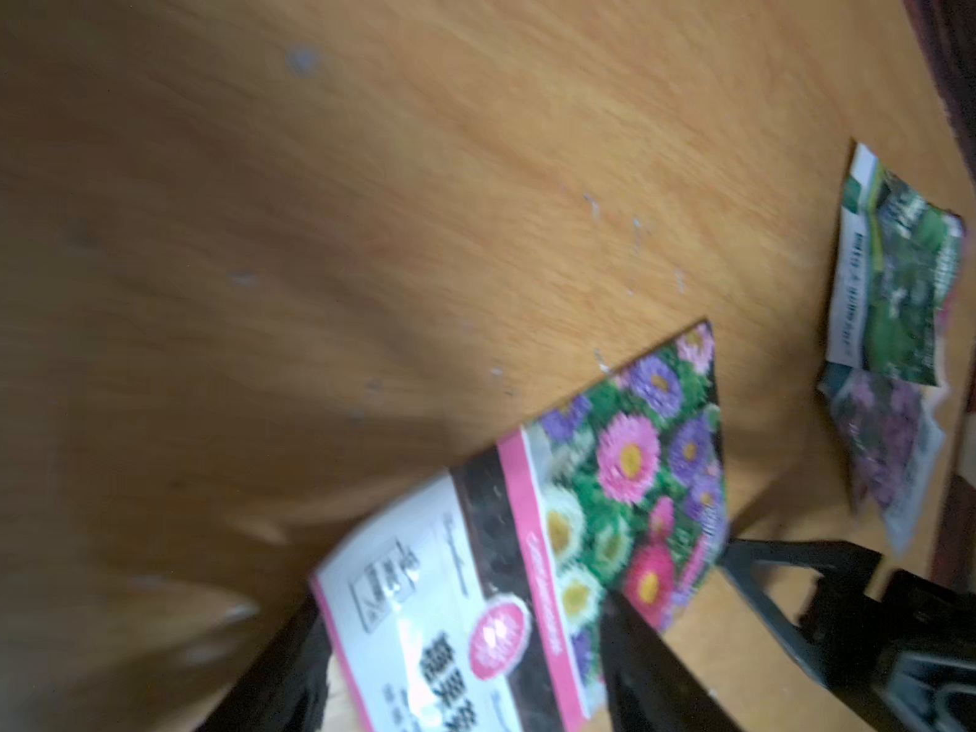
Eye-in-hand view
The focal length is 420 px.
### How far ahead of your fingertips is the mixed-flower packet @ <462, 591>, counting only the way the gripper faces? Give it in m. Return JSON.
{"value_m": 0.018}

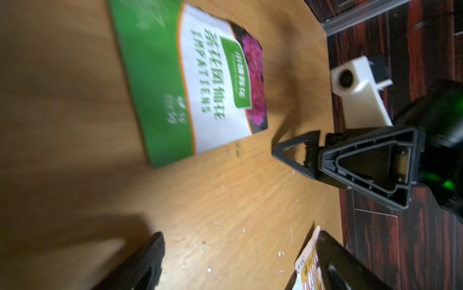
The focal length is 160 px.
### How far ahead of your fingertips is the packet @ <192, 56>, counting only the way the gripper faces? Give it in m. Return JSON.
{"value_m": 0.072}

